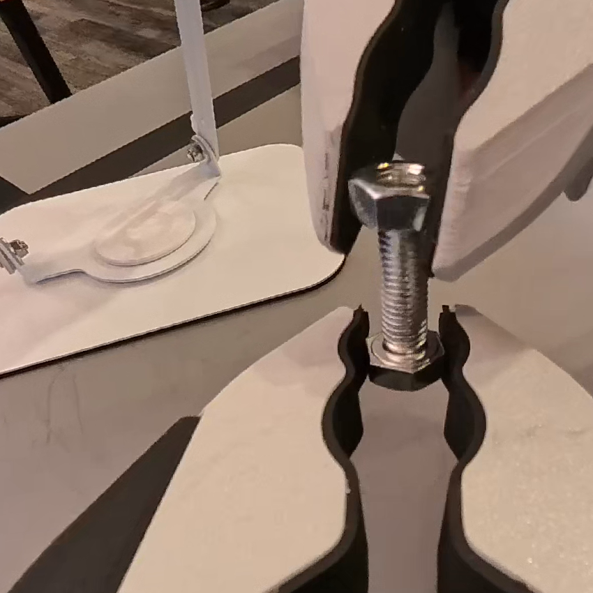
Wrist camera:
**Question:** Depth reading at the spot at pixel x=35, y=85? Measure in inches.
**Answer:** 112.1

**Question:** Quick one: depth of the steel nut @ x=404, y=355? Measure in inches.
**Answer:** 4.5

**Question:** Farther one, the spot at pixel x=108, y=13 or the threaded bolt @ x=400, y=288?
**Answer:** spot at pixel x=108, y=13

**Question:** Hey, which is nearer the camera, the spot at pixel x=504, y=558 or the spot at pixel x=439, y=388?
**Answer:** spot at pixel x=504, y=558

